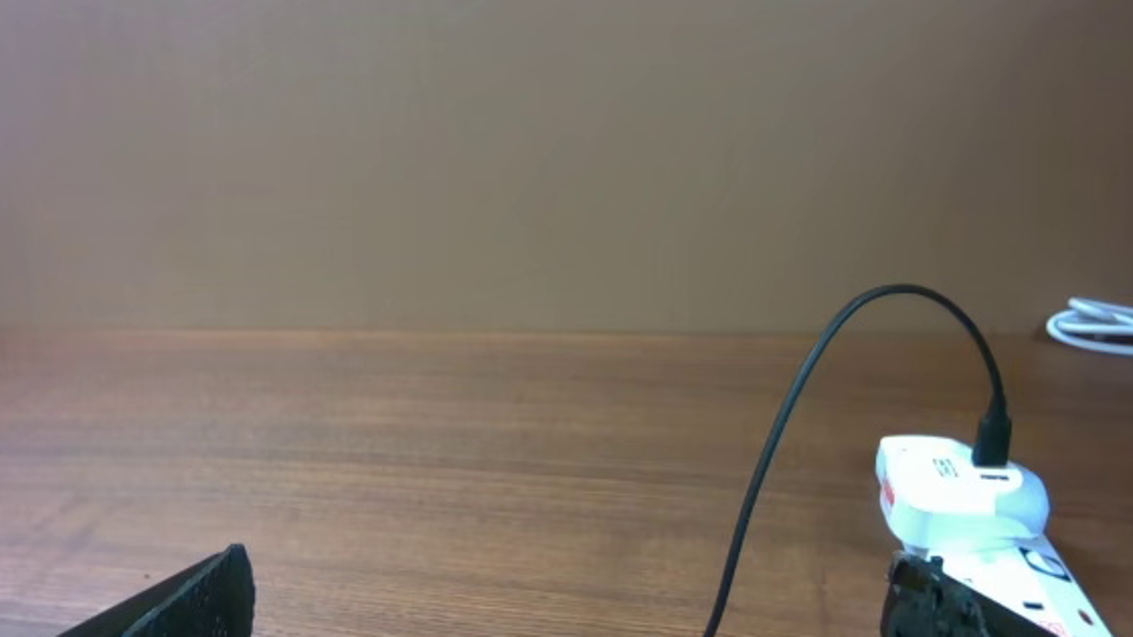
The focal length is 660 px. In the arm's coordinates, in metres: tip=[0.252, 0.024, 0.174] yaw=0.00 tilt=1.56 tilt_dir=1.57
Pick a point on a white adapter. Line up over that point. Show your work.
White adapter: at (962, 508)
Spot straight below the gripper: below the image
Offset right in the image ≈ 0.174 m
Offset up in the image ≈ 0.174 m
Image right, in the arm's axes = (cos(yaw), sin(yaw)) = (cos(0.00), sin(0.00)) = (1.000, 0.000)
Image up, in the arm's axes = (-sin(yaw), cos(yaw)) = (0.000, 1.000)
Move = offset right * image right + offset up * image up = 0.174 * (1.000, 0.000) + 0.174 * (0.000, 1.000) = (0.174, 0.174) m
Goal = tip + move = (0.252, 0.024) + (0.174, 0.174) = (0.426, 0.198) m
Length of the move = sqrt(0.174^2 + 0.174^2) = 0.246 m
Lined up to begin with (within 0.02 m)? 0.246 >= 0.02, so no
